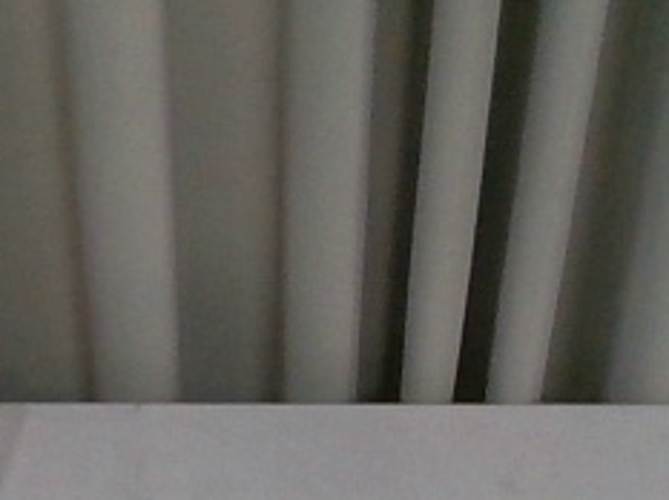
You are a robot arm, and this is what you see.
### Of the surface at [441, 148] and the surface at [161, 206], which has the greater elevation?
surface at [441, 148]

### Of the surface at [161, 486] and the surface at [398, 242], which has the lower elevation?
surface at [161, 486]

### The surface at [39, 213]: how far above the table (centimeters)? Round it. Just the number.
9

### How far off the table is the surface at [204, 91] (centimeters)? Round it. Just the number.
15

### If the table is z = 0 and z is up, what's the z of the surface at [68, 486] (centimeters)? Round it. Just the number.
0

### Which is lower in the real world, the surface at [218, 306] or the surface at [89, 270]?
surface at [218, 306]

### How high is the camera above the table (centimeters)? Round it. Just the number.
29

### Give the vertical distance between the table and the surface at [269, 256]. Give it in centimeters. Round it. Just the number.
6

